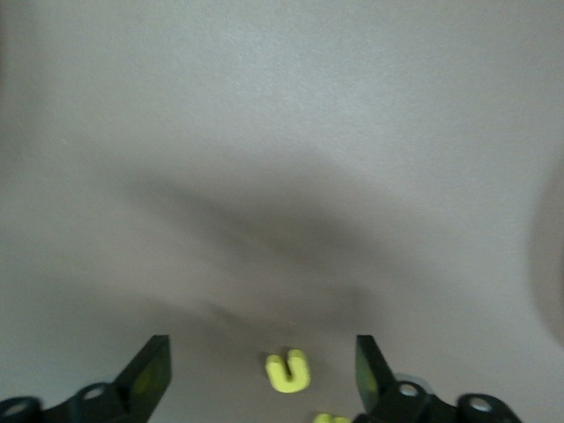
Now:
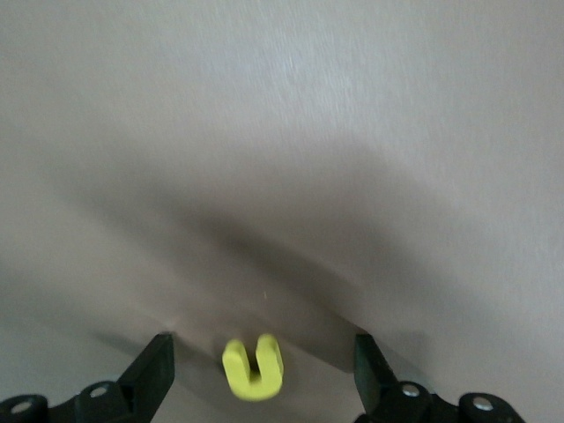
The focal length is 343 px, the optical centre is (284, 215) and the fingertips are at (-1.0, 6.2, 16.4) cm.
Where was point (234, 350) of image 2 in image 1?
[273, 361]
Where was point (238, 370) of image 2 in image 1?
[278, 374]
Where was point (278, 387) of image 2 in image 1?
[306, 382]
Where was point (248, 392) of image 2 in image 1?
[286, 387]
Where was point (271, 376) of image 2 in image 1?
[301, 375]
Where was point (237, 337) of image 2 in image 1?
[274, 352]
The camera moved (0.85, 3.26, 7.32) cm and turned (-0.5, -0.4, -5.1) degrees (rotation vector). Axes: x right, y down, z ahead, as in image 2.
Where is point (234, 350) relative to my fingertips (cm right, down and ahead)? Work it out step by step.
In image 1: (273, 361)
Lens distortion: small
Corrected for the turn = (273, 361) rotated by (0.5, 0.4, 5.1) degrees = (263, 356)
Shift in x = 263 - 234 = 29 px
Pixels from centre = 263 - 284 = -21 px
Depth = (focal length * move right - pixels from centre * move ahead) / shift = (343 * 0.85 - (-21) * 7.32) / 29 = (291.55 - (-153.72)) / 29 = 445.27 / 29 = 15.4 cm
Right of the camera = (x - centre x) * depth / focal length = (234 - 284) * 15.4 / 343 = -2.2 cm
Down from the camera = (y - centre y) * depth / focal length = (350 - 215) * 15.4 / 343 = 6.1 cm
Offset = (right, down, depth) - fingertips = (-2.2, 6.1, 15.4) - (-1.0, 6.2, 16.4) = (-1.2, -0.1, -1.0) cm
If I closed now, would that point be between the fingertips? yes
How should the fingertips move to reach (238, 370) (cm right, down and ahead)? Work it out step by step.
In image 1: (278, 374)
Lens distortion: small
Corrected for the turn = (278, 374) rotated by (0.5, 0.4, 5.1) degrees = (266, 369)
Shift in x = 266 - 238 = 28 px
Pixels from centre = 266 - 284 = -18 px
Depth = (focal length * move right - pixels from centre * move ahead) / shift = (343 * 0.85 - (-18) * 7.32) / 28 = (291.55 - (-131.76)) / 28 = 423.31 / 28 = 15.1 cm
Right of the camera = (x - centre x) * depth / focal length = (238 - 284) * 15.1 / 343 = -2.0 cm
Down from the camera = (y - centre y) * depth / focal length = (370 - 215) * 15.1 / 343 = 6.8 cm
Offset = (right, down, depth) - fingertips = (-2.0, 6.8, 15.1) - (-1.0, 6.2, 16.4) = (-1.0, 0.6, -1.3) cm
If I closed now, would that point be between the fingertips? yes
